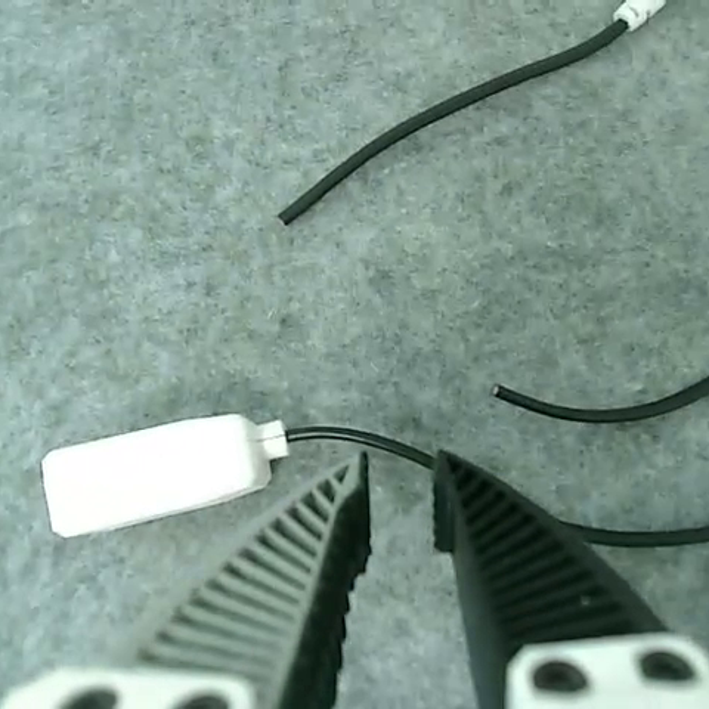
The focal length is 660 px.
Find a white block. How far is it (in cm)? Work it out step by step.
Position in the image: (146, 470)
Edges: (155, 427), (175, 514)
Size in the image = √((175 − 155)² + (514 − 427)²) = 89 px
Actual size ≈ 2.2 cm
Depth = focal length × actual size ÷ size in the image = 660 × 2.2 ÷ 89 = 16.3 cm
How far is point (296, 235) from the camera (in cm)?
20.7
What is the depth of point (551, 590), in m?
0.094
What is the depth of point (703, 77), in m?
0.219
